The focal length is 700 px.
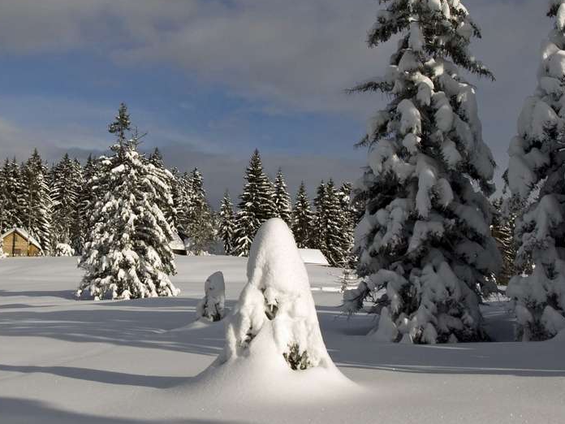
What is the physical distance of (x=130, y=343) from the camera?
1461 centimetres

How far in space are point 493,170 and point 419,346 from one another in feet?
15.7

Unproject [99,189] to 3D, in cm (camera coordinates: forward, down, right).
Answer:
(3656, -120, -988)

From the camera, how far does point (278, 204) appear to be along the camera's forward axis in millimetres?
65824

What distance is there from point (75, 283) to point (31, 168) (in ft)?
110

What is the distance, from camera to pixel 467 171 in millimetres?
17396

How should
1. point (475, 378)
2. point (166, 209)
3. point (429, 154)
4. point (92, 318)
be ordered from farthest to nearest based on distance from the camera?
point (166, 209) → point (92, 318) → point (429, 154) → point (475, 378)

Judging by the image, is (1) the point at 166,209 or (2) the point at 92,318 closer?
(2) the point at 92,318

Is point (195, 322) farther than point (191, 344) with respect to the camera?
Yes

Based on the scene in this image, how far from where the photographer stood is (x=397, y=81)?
16.8m

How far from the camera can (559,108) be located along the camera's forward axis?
16335 millimetres

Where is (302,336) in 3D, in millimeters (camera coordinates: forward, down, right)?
(9343, 1632, 221)

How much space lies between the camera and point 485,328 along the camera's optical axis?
17.3 meters

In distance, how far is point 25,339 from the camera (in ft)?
49.4

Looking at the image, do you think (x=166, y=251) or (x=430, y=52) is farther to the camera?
(x=166, y=251)

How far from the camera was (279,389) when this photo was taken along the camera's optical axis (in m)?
8.86

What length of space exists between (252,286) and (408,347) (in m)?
6.20

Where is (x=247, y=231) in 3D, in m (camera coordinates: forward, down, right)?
(65.55, 1.88, -3.46)

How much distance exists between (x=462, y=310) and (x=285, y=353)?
813 cm

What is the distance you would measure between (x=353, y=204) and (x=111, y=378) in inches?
331

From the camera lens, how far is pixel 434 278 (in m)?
16.1

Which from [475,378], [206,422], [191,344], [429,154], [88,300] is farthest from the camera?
[88,300]

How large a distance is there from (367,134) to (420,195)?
217cm
